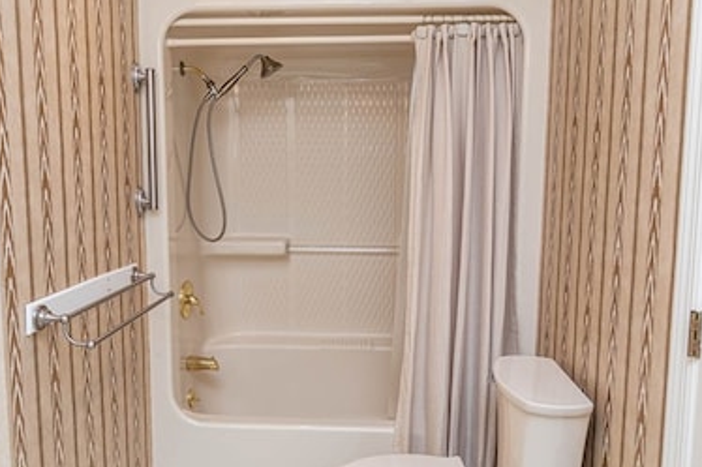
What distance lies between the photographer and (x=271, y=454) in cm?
218

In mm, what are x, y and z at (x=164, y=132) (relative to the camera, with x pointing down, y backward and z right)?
(-379, -2145, -704)

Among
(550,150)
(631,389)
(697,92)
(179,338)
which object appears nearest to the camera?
(697,92)

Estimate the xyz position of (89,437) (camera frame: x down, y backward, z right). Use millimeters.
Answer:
(614, -1689, -787)

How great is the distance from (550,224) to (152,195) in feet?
4.64

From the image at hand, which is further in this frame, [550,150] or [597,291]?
[550,150]

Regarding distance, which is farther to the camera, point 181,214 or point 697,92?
point 181,214

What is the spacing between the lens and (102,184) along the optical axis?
177 cm

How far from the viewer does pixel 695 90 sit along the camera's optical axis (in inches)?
44.8

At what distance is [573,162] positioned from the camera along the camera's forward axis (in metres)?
1.81

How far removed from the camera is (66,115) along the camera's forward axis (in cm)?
154

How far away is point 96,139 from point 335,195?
1.48 meters

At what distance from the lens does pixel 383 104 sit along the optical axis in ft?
9.70

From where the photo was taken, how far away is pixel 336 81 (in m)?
2.95

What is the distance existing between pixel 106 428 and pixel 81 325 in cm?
41

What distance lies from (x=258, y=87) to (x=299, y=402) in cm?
163

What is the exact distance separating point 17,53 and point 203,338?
1894 mm

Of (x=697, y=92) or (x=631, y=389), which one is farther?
(x=631, y=389)

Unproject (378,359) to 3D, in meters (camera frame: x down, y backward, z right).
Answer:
(0.64, -2.93, 0.13)

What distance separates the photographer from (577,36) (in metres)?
1.79

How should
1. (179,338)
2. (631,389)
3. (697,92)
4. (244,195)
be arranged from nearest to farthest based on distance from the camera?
(697,92), (631,389), (179,338), (244,195)

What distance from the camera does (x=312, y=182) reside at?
3.03m

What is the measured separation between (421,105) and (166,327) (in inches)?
49.9
